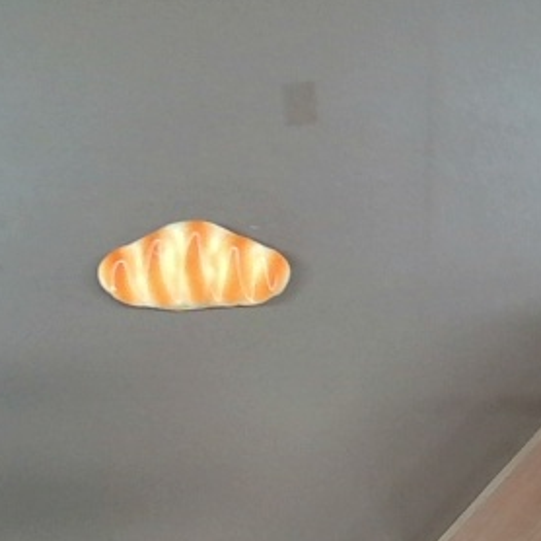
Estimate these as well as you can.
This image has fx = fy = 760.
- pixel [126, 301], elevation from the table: 2.2cm
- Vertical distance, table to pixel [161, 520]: 0.0cm
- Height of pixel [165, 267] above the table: 3.2cm
